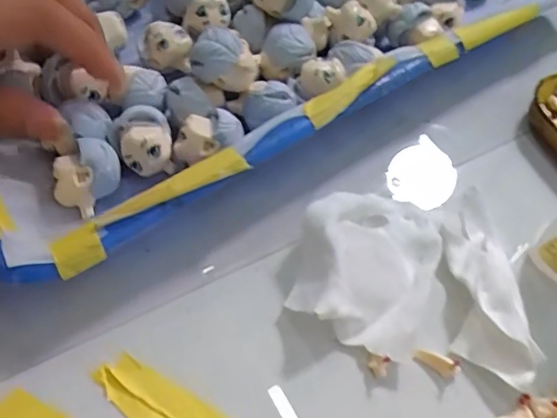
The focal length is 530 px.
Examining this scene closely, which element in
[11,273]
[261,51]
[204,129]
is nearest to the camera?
[11,273]

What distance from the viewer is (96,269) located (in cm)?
17.7

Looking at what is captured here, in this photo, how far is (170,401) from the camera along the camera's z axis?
0.578ft

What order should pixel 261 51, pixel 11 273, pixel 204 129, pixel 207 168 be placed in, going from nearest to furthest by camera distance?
pixel 11 273, pixel 207 168, pixel 204 129, pixel 261 51

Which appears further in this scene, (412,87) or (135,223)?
(412,87)

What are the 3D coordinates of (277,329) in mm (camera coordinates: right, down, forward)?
(0, 43, 192)

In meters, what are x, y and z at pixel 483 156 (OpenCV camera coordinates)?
(0.094, -0.024, 0.245)

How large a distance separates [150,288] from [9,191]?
6.6 centimetres

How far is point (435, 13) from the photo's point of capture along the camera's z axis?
269mm

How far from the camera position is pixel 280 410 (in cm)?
17.8

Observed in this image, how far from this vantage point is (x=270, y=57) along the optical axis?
0.791 feet

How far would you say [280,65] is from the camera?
0.24 metres

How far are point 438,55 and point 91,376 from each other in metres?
0.19

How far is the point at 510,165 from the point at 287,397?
14.9 cm

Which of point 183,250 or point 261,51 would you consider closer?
point 183,250

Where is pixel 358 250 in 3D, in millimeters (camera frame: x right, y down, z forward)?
(29, 15, 194)

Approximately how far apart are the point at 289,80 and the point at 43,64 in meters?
0.11

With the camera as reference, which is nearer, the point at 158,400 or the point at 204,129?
the point at 158,400

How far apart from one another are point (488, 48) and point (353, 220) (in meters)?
0.14

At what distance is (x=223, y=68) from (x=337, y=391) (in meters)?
0.13

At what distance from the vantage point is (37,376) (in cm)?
17.7

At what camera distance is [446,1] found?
27.7cm

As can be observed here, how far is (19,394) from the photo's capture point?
172 mm
